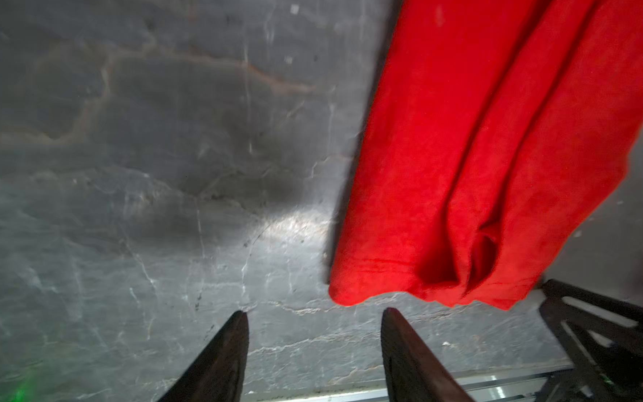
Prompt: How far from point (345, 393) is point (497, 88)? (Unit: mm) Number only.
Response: 225

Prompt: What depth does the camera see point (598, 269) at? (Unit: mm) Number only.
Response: 278

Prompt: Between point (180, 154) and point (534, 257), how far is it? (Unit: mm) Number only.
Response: 255

